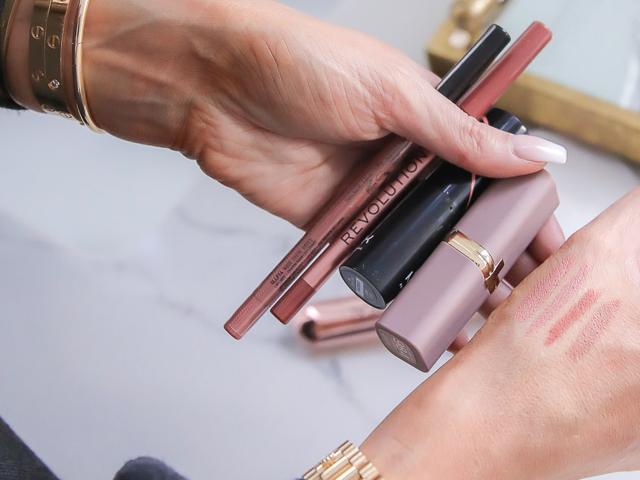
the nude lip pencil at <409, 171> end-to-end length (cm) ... 14
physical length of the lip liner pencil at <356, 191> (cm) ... 13
